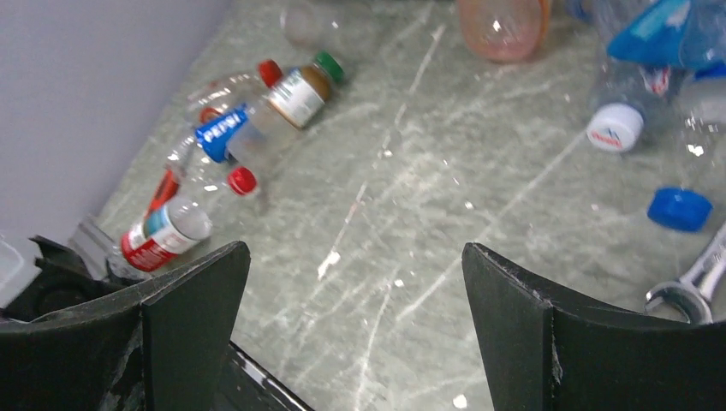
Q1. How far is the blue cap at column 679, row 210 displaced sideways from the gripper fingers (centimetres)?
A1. 20.2cm to the right

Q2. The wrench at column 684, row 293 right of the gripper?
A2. yes

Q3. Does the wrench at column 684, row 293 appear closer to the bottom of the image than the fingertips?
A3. yes

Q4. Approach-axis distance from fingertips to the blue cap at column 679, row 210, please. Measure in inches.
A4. 2.6in

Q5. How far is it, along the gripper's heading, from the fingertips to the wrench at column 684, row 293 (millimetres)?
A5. 28mm

